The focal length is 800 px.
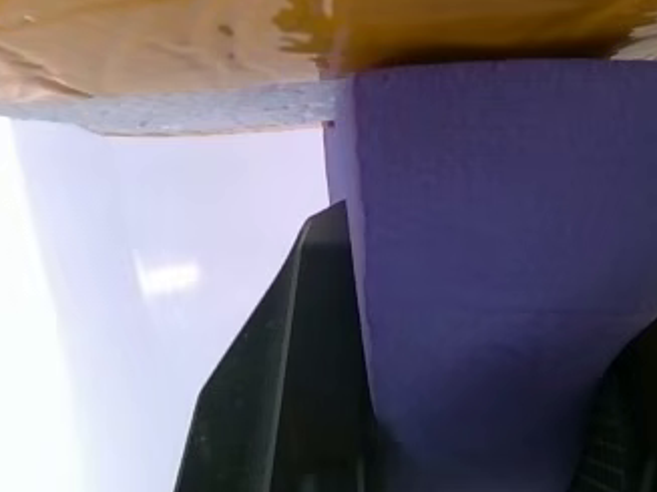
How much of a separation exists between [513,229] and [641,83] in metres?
0.014

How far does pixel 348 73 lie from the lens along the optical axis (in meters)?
0.063

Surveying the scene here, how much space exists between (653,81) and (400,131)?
0.019 meters

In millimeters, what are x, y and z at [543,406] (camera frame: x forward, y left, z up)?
(68, -18, -14)

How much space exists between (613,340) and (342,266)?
0.081 feet

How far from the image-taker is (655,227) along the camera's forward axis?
0.060 m

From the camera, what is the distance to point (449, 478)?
73 mm

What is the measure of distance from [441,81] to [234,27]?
0.015 meters

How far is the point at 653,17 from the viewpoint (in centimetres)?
5.5

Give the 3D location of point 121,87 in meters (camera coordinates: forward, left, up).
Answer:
(0.071, 0.018, 0.014)

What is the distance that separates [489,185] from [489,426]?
0.023 meters

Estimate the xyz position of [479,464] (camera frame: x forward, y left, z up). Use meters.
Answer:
(0.072, -0.013, -0.019)

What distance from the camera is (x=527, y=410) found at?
0.223 ft

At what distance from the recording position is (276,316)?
0.071 metres

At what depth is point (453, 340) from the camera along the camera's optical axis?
6.3cm

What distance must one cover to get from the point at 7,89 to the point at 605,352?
0.057 m

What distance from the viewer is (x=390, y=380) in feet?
0.213

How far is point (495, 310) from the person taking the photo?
61 mm
